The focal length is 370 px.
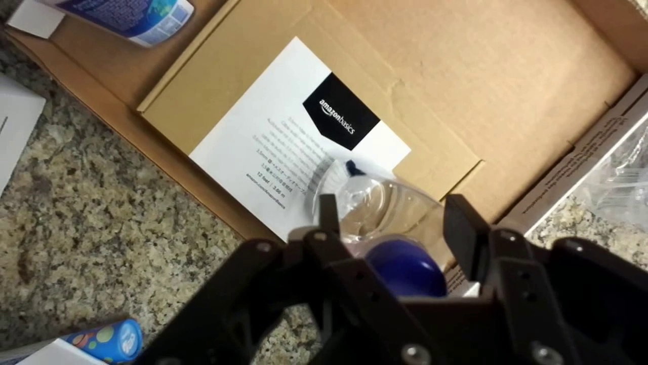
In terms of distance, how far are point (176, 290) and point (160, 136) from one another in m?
0.14

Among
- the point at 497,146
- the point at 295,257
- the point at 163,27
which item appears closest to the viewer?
the point at 295,257

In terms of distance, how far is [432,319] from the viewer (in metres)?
0.09

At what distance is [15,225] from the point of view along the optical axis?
33.3cm

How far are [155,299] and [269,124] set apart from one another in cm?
20.1

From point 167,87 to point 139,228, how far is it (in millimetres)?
134

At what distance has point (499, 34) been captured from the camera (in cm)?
31.2

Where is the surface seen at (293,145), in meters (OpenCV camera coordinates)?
(-0.027, -0.031, 0.298)

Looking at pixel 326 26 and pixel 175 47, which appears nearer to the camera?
pixel 326 26

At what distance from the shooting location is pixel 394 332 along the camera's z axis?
0.07 metres

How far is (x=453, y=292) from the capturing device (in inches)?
12.70

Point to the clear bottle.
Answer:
(390,223)

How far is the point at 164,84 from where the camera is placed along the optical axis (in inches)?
11.34

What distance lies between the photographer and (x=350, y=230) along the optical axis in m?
0.31

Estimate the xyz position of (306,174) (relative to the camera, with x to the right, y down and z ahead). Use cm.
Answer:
(-1.6, -0.7, 30.2)

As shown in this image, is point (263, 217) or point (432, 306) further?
point (263, 217)

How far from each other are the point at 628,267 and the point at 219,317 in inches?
4.47

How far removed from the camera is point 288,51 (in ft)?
0.94

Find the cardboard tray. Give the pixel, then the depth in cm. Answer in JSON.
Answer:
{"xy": [496, 86], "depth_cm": 31.9}
